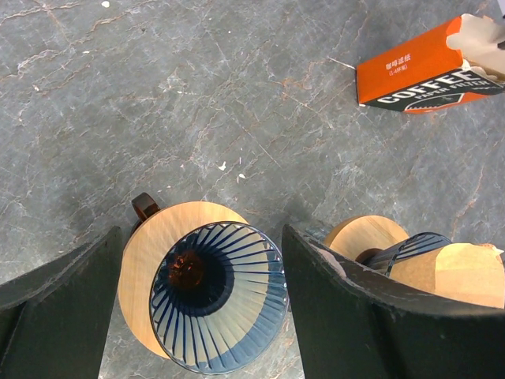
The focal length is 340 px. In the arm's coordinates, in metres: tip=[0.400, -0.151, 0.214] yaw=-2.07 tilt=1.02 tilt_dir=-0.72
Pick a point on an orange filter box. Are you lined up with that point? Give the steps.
Orange filter box: at (447, 69)
Where the gripper would land if lowered straight down: (153, 230)
Gap right in the image ≈ 0.294 m
Gap up in the image ≈ 0.158 m
Image right, in the arm's axes = (cos(yaw), sin(yaw)) = (cos(-2.07), sin(-2.07)) = (-0.479, -0.878)
Image up, in the arm's axes = (-sin(yaw), cos(yaw)) = (0.878, -0.479)
Move = gap right · image right + gap up · image up = 0.294 · (-0.479, -0.878) + 0.158 · (0.878, -0.479) = (-0.002, -0.334) m
Goal = tip + move = (0.400, -0.151) + (-0.002, -0.334) = (0.398, -0.485) m
Length of the move = √((-0.002)² + (-0.334)²) = 0.334 m
Lined up (within 0.02 m)? 0.334 ≥ 0.02, so no
